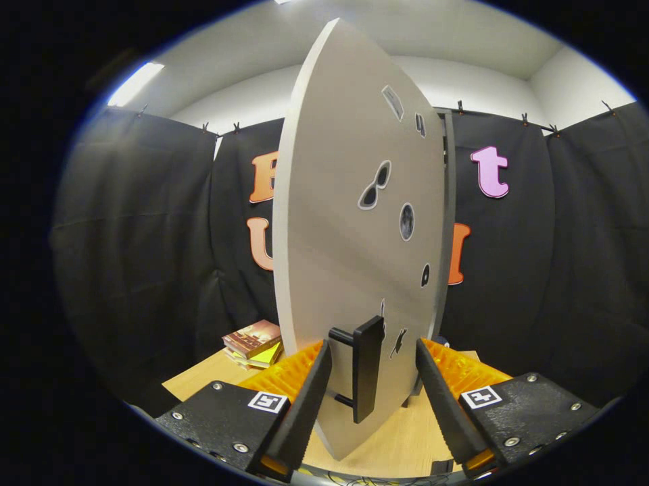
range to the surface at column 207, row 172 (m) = 1.099
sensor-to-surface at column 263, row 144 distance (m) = 1.002
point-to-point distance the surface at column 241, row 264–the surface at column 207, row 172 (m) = 0.639
